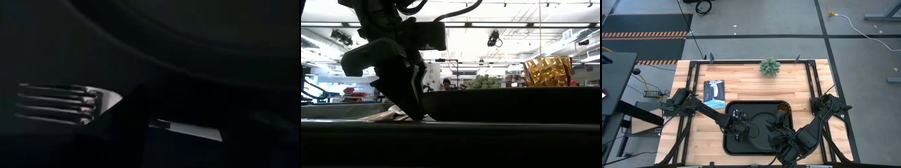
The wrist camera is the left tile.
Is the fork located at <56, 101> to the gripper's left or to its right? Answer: Left
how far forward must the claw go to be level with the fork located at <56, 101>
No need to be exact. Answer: 1 cm
